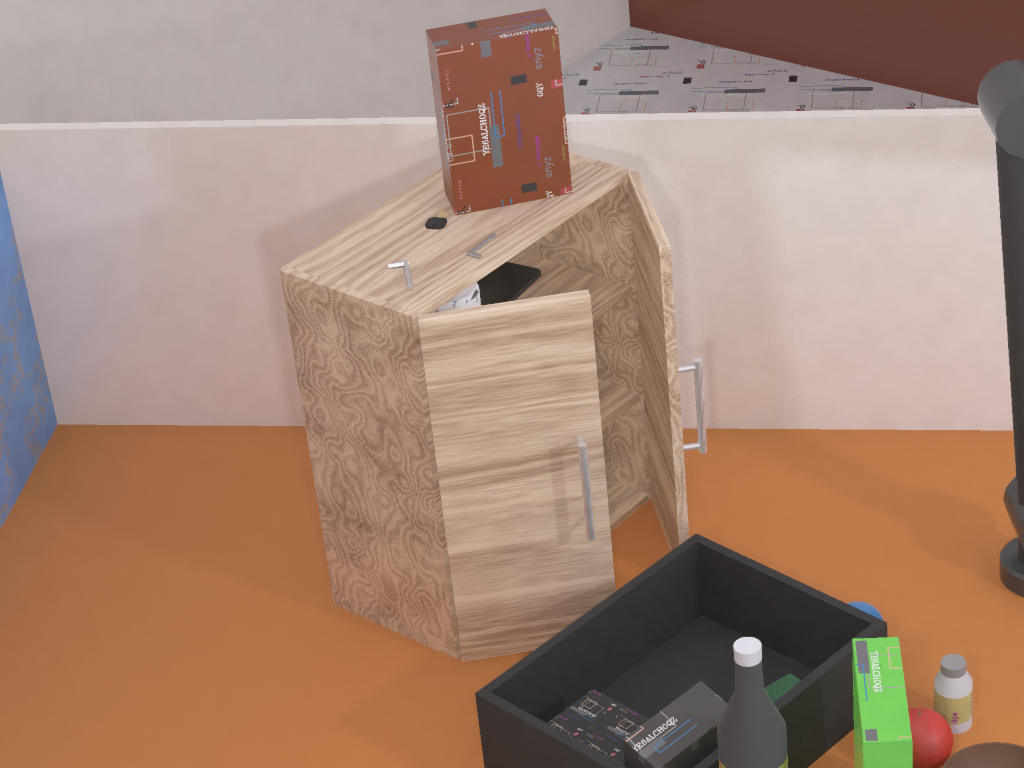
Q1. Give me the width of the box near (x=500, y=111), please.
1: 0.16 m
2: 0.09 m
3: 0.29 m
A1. 1

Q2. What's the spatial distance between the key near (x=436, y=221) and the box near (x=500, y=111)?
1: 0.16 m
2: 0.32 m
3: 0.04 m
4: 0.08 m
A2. 1

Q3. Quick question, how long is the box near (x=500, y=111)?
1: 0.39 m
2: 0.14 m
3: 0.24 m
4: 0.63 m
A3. 3

